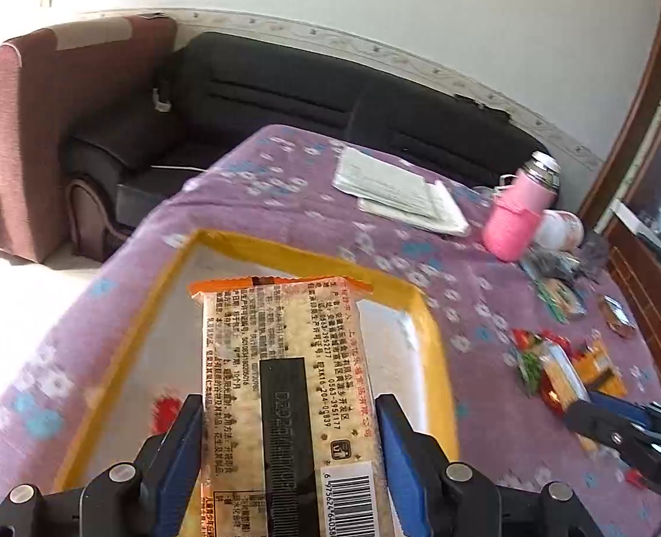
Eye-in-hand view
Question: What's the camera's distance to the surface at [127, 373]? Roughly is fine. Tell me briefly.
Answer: From the viewpoint of this photo, the surface at [127, 373] is 8 inches away.

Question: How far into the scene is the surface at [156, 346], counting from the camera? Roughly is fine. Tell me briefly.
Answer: The camera is separated from the surface at [156, 346] by 9 inches.

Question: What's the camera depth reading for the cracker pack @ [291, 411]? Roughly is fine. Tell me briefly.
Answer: Seen from the camera, the cracker pack @ [291, 411] lies at a depth of 4 inches.

